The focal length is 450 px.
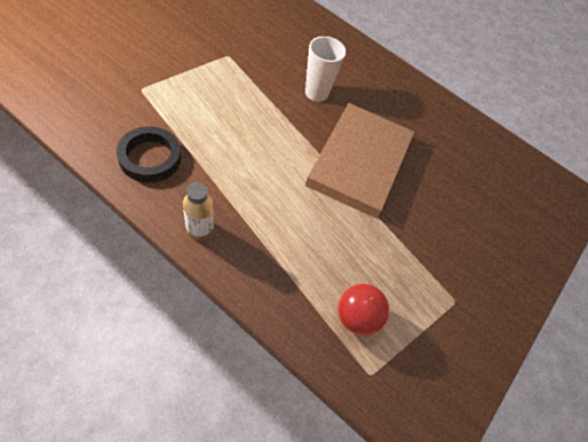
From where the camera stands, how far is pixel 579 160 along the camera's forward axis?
2259 millimetres

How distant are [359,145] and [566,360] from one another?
4.655 ft

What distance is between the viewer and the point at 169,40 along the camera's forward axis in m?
0.97

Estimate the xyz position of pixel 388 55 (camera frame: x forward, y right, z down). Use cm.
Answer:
(105.1, 22.0, -38.4)

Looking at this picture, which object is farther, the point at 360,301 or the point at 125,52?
the point at 125,52

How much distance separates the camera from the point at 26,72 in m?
0.87

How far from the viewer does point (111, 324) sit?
152.5 centimetres

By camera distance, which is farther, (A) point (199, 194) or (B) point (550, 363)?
(B) point (550, 363)

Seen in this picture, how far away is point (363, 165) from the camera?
2.733 feet

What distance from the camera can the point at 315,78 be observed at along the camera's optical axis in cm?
88.8

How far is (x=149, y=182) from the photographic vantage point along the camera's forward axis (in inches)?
30.81

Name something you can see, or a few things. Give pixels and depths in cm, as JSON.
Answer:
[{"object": "bottle", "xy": [198, 212], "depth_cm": 66.9}, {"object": "box", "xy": [360, 160], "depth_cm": 83.8}, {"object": "cup", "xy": [323, 69], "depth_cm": 86.0}]

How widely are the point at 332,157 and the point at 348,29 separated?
423 millimetres

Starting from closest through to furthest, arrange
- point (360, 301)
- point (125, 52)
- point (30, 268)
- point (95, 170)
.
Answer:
point (360, 301)
point (95, 170)
point (125, 52)
point (30, 268)

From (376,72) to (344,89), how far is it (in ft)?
0.34

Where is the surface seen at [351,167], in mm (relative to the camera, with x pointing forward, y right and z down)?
(826, 107, -98)

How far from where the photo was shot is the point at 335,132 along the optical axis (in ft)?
2.84

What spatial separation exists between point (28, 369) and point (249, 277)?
110.9cm
